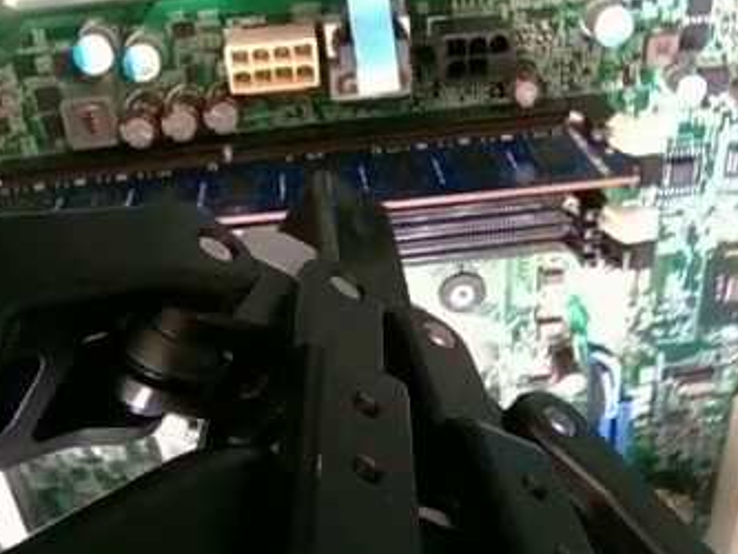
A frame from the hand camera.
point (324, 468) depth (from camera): 7.9cm.
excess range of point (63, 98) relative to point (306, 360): 8.8cm.
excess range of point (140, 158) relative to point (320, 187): 3.3cm.
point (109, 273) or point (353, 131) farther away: Point (353, 131).
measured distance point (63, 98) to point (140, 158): 2.2cm.
